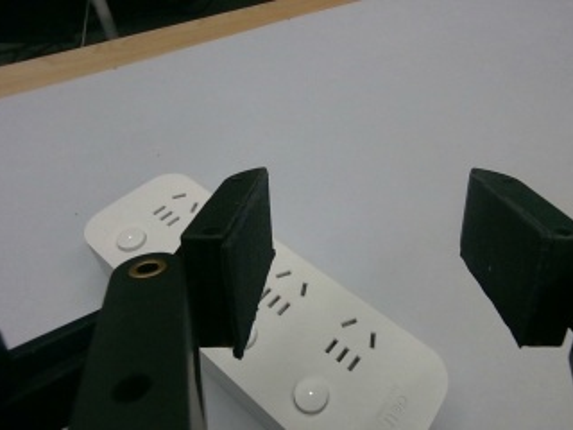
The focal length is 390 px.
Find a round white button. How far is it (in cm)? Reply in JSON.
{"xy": [312, 389], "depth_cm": 16.2}
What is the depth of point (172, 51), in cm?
41.1
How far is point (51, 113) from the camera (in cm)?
31.7
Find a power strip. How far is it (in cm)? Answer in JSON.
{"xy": [333, 371], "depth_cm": 17.0}
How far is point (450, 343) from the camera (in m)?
0.216
